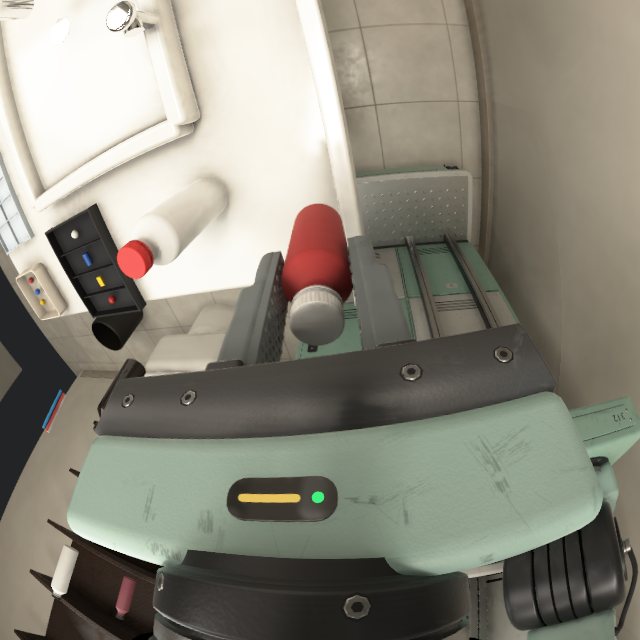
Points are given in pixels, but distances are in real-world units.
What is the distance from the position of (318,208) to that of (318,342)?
0.097 m

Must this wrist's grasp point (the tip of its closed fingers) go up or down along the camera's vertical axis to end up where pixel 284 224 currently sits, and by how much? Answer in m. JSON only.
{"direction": "up", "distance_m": 0.068}

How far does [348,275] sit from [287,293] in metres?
0.027

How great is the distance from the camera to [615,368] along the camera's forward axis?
39.4cm

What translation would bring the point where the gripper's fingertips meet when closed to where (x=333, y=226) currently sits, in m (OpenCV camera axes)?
(0.008, -0.019, 0.004)

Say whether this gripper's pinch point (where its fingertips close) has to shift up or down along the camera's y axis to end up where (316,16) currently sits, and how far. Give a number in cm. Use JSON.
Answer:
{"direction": "up", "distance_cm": 17.1}

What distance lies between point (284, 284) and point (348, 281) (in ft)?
0.090

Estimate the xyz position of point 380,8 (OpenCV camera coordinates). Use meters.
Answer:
(0.201, -1.034, 0.632)

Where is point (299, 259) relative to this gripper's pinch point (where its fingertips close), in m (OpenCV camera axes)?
(-0.007, 0.004, -0.026)

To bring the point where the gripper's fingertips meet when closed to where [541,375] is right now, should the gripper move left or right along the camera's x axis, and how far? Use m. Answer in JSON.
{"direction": "right", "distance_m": 0.046}

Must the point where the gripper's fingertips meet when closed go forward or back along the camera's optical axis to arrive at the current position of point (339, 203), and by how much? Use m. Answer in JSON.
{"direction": "forward", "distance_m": 0.074}

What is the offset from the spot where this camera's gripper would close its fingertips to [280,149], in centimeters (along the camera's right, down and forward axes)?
(-3.5, -12.8, 10.2)

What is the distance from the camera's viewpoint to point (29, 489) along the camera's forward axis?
1254 mm

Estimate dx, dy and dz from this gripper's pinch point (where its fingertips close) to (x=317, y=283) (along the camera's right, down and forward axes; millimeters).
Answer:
(0, 15, -31)

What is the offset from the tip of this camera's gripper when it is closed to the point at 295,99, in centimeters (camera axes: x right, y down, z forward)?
(-2.0, -16.3, 7.1)

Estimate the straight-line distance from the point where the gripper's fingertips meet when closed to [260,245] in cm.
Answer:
18.9

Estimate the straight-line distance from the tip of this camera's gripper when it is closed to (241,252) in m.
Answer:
0.203

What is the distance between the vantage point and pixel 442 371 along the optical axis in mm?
58

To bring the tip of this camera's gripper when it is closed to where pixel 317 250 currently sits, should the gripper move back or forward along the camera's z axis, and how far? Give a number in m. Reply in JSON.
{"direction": "back", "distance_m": 0.026}

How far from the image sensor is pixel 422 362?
0.061 meters
